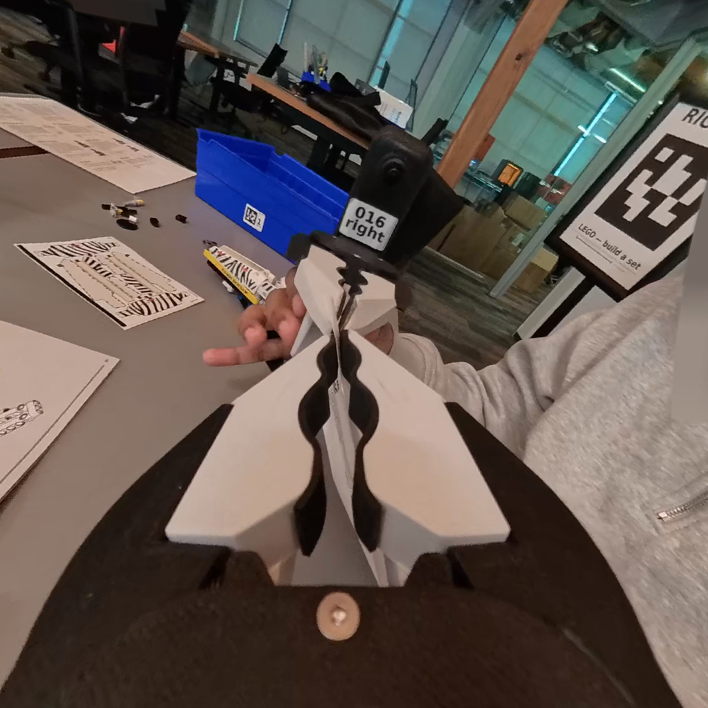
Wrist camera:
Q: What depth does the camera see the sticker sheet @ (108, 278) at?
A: 37.8 centimetres.
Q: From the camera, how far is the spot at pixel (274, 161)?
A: 77.7 centimetres or so.
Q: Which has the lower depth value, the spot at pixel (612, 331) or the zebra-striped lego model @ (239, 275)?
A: The closer one is the spot at pixel (612, 331).
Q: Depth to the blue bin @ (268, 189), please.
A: 58.2 centimetres, roughly.
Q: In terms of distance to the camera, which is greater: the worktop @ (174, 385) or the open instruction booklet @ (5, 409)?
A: The worktop, by depth.
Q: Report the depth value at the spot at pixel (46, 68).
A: 282.2 centimetres, roughly.
